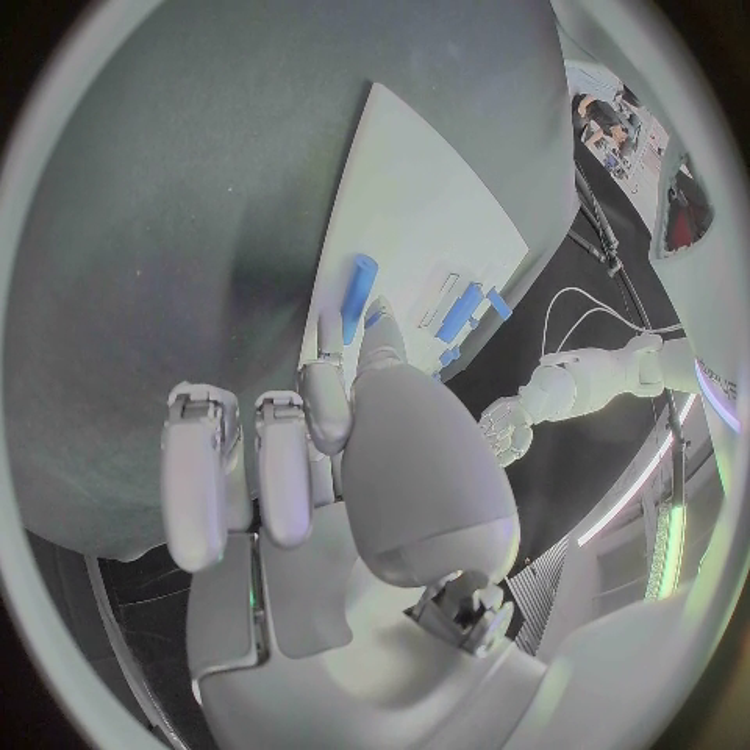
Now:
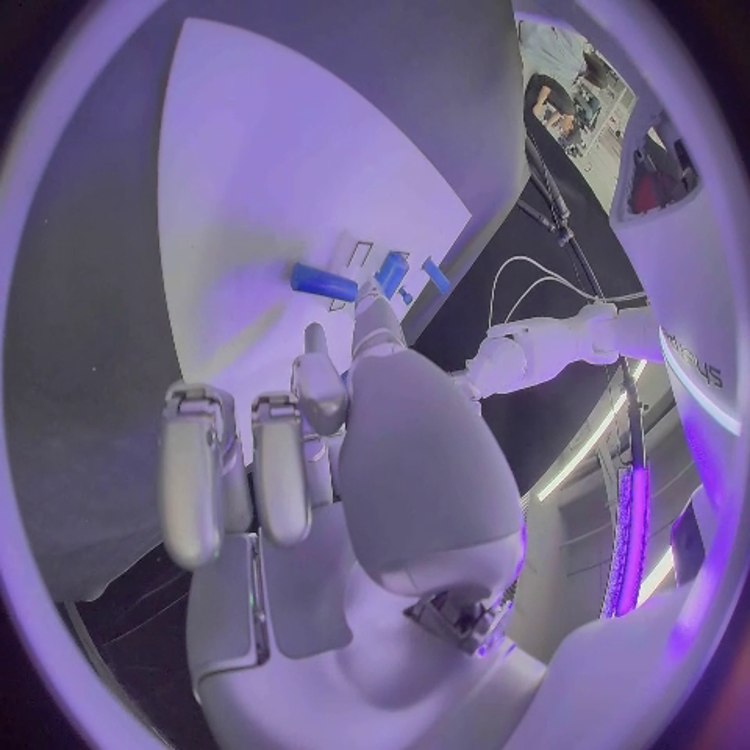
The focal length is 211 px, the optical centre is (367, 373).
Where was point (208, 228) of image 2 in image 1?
[357, 246]
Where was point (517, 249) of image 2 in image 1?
[570, 279]
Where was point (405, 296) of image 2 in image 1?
[472, 321]
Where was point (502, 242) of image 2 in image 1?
[555, 273]
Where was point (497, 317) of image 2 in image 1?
[550, 346]
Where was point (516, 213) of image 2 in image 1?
[567, 243]
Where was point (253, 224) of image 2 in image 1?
[385, 249]
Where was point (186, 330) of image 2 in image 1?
[317, 323]
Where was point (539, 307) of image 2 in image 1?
[590, 337]
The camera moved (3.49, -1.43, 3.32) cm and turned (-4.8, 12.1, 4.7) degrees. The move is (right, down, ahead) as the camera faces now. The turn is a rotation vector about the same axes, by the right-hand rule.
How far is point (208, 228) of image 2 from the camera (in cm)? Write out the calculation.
Match in image 1: (357, 246)
Lens distortion: too large to triangulate
Depth ≈ 6.7 cm
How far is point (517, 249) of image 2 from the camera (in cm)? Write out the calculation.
Match in image 1: (570, 279)
Lens distortion: too large to triangulate
Depth ≈ 58.1 cm
